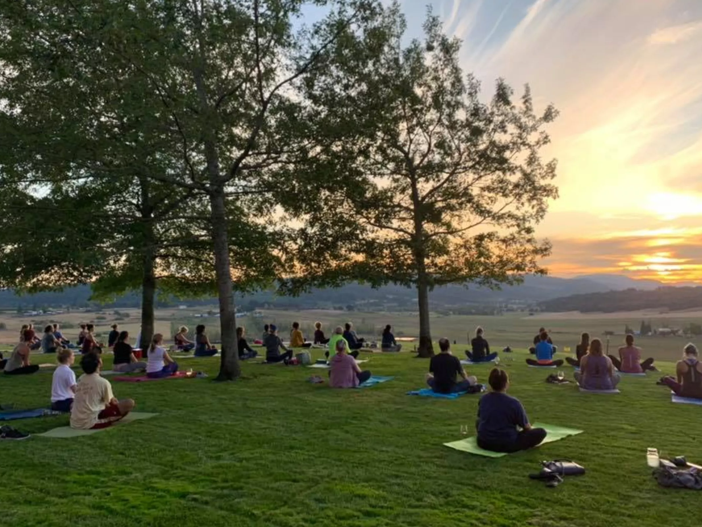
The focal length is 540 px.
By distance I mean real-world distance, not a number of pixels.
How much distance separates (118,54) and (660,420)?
1496cm

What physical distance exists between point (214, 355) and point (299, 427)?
15.7 metres

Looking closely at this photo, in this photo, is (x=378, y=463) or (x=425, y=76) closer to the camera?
(x=378, y=463)

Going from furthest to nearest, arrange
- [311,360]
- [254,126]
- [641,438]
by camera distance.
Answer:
[311,360] → [254,126] → [641,438]

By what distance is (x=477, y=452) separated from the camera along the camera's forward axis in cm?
782

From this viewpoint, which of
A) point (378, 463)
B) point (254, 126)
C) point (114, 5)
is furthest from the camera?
point (254, 126)

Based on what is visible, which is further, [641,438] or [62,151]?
[62,151]

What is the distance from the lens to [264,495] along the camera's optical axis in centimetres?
619

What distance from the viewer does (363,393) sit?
1348 cm

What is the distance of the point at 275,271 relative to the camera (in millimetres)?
22538

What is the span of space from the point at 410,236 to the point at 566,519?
18.0m

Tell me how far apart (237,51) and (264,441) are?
1213cm

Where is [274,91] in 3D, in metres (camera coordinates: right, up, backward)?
(-2.42, 5.44, -17.14)

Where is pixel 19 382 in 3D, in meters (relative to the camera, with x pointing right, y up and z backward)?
(-9.79, -3.53, -16.09)

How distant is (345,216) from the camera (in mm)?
21846

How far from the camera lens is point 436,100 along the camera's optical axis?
74.1 ft

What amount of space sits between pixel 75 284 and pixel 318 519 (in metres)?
20.9

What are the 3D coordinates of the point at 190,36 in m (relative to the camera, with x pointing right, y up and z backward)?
(-4.46, 6.30, -15.09)

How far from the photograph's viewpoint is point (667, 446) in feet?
27.1

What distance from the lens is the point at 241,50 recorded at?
16.2 m

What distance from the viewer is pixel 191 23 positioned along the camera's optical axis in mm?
15134

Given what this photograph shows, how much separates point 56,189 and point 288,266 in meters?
9.31

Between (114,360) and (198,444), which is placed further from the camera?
(114,360)
